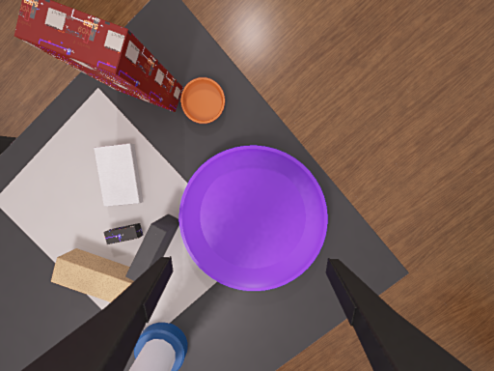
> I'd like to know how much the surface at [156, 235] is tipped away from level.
0°
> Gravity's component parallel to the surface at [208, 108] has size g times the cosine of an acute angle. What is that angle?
90°
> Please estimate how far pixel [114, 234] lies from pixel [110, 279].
70 mm
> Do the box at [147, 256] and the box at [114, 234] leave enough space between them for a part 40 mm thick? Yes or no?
no
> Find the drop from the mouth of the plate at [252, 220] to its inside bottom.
18 mm
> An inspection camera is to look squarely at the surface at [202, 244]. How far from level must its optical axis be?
58°
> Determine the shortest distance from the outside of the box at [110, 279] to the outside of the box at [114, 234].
34 mm
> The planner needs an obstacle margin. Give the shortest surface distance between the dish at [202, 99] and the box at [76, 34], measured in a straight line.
5 mm
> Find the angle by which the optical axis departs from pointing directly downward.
6°
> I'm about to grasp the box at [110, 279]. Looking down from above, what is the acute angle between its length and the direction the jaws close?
19°
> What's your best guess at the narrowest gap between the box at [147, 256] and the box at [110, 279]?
21 mm
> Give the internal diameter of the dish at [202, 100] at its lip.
63 mm
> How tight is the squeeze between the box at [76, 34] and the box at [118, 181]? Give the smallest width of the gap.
72 mm
